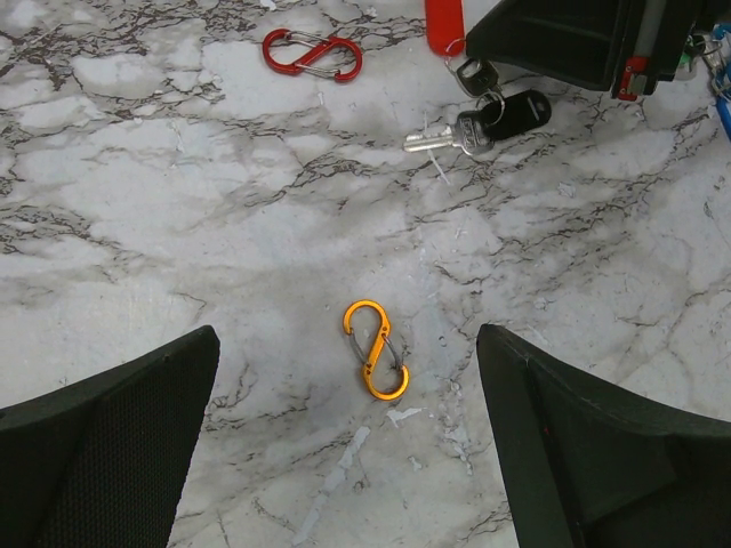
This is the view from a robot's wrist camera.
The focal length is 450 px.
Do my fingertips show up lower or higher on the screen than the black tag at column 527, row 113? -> lower
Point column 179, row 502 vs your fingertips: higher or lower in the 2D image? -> lower
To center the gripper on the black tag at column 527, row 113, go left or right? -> right
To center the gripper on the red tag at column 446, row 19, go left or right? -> right
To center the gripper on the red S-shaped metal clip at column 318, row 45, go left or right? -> left
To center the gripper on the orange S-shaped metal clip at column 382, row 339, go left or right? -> right
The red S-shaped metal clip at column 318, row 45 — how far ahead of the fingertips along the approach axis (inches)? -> approx. 6.3 inches
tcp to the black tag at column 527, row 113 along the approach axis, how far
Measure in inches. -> approx. 6.0 inches
